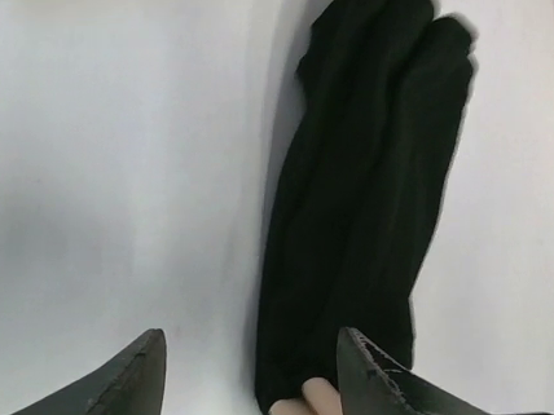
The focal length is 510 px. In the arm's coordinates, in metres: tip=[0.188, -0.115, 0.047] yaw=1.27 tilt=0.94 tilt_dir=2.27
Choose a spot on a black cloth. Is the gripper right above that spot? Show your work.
Black cloth: pixel (386, 70)
Going straight down, the gripper lands at: (173, 315)
Offset right in the image ≈ 0.086 m
Offset up in the image ≈ 0.095 m
Image right, in the arm's axes = (cos(yaw), sin(yaw)) = (cos(1.27), sin(1.27)) = (0.296, 0.955)
Image up, in the arm's axes = (-sin(yaw), cos(yaw)) = (-0.955, 0.296)
Move = offset right * image right + offset up * image up = 0.086 * (0.296, 0.955) + 0.095 * (-0.955, 0.296) = (-0.065, 0.110) m
Goal = tip + move = (0.188, -0.115) + (-0.065, 0.110) = (0.123, -0.005) m
Length of the move = sqrt((-0.065)^2 + 0.110^2) = 0.128 m
Lined up (within 0.02 m)? 0.128 >= 0.02, so no
